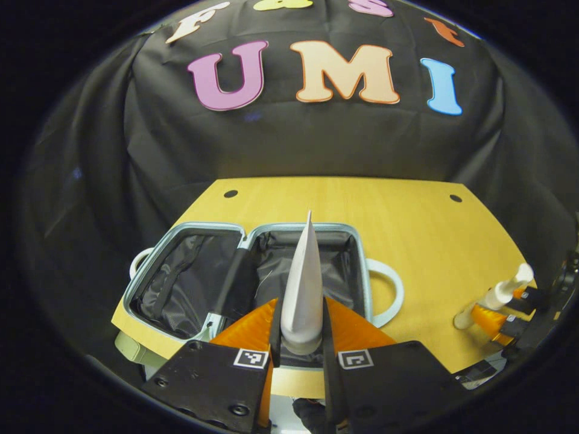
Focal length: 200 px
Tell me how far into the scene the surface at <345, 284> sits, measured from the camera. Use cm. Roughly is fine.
32
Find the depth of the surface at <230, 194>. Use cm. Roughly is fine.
71
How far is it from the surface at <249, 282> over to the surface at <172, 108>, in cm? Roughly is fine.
75
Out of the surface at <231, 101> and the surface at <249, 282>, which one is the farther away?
surface at <231, 101>
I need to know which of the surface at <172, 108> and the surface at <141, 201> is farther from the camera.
surface at <141, 201>
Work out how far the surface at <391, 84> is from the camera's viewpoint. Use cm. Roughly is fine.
42
